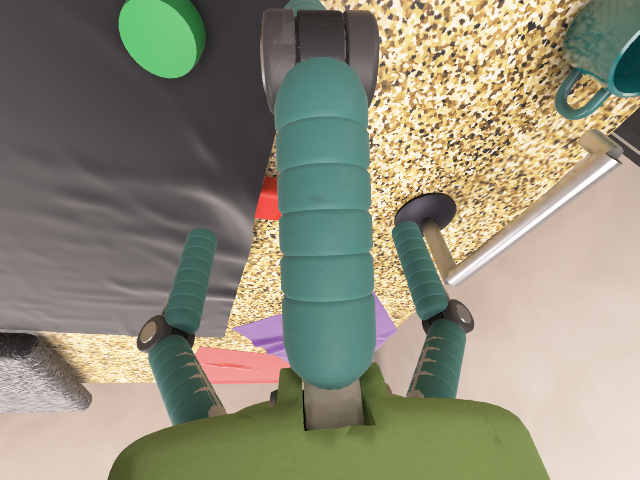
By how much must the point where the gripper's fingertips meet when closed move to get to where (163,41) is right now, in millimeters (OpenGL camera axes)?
(-118, 134, -109)

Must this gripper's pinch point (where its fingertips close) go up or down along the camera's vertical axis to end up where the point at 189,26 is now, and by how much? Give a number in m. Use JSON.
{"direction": "up", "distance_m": 0.143}

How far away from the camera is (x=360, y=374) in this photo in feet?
0.136

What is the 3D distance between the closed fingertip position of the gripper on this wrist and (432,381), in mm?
86

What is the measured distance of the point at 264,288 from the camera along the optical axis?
23.48 inches

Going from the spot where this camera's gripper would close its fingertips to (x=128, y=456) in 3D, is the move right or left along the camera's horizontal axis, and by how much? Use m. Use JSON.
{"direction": "left", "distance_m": 0.022}

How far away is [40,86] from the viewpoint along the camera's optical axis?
0.942 feet

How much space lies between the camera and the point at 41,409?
0.879m

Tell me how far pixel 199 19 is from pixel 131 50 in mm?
61

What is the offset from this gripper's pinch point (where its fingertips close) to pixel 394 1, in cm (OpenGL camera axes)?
(7.1, 18.4, -13.3)

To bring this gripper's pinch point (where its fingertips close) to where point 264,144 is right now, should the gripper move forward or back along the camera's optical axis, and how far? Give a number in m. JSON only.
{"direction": "forward", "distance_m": 0.209}

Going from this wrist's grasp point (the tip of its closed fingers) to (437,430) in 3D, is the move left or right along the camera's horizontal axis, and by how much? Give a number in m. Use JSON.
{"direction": "right", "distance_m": 0.021}

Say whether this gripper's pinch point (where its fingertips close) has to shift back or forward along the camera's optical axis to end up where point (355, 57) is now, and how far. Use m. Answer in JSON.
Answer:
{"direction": "back", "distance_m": 0.088}

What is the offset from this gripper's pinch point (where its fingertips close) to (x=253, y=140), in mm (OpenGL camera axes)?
(-69, 89, -210)

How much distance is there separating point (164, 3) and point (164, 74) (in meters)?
0.052

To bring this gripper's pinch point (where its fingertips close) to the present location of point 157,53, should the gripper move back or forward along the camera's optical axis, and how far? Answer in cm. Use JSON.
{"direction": "forward", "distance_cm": 11.6}

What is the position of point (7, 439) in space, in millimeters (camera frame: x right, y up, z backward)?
(-1806, -1153, -1738)

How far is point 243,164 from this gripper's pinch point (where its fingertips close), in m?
0.248

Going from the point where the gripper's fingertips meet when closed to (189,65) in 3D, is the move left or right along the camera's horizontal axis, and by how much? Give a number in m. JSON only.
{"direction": "left", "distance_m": 0.104}

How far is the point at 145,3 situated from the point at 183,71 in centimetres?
4.8
